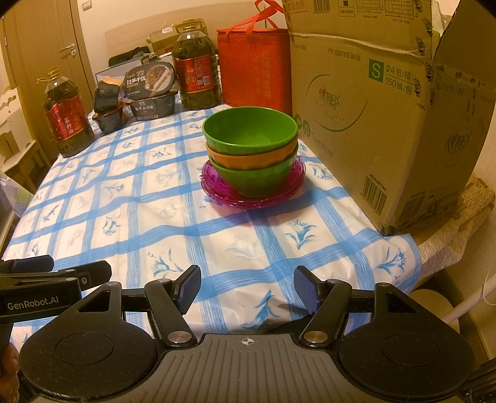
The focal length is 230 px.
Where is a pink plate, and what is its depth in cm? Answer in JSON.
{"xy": [217, 186], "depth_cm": 40.6}
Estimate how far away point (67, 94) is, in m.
0.533
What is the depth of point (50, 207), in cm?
46.0
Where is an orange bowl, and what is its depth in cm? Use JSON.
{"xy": [248, 159], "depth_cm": 31.5}
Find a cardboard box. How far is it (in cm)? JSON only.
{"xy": [372, 124], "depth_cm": 28.4}
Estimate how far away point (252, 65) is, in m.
0.547
